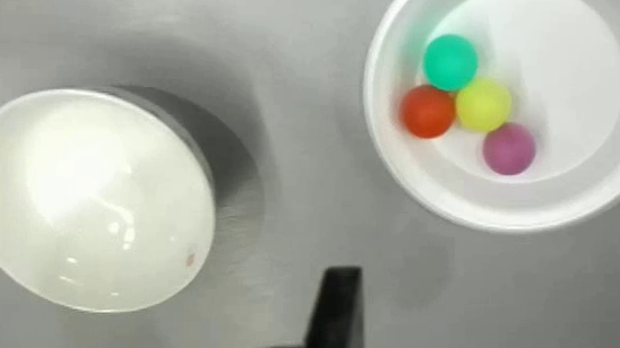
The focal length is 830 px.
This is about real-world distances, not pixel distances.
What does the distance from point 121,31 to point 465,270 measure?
0.322 metres

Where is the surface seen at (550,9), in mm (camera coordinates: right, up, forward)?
(168, 115, 566)

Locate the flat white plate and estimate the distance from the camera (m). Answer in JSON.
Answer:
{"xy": [526, 215], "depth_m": 0.615}

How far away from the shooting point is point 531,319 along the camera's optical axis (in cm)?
68.1

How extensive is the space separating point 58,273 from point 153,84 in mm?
161

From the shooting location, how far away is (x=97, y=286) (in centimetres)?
65.5

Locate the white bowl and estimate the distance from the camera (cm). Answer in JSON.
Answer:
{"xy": [84, 203], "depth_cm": 67.2}

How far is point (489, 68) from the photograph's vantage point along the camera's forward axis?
0.592m

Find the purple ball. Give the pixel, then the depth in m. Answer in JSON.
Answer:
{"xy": [510, 150], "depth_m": 0.580}

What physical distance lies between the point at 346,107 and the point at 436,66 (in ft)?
0.285

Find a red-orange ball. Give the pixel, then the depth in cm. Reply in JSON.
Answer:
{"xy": [428, 111], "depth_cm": 57.6}

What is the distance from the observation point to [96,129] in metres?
0.650

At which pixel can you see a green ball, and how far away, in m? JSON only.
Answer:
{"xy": [450, 63], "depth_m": 0.561}

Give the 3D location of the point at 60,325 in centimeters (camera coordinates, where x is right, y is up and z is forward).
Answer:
(-21.3, -13.2, 75.2)

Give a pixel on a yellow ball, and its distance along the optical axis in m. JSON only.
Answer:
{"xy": [482, 104], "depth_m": 0.571}

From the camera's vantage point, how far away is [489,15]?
576 mm

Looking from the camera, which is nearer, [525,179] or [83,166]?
[525,179]

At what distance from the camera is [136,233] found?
0.669 metres

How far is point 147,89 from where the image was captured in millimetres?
645

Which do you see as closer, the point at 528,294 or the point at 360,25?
the point at 360,25

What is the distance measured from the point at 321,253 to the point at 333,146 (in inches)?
3.82

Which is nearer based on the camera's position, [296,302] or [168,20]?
[168,20]

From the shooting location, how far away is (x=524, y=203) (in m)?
0.618
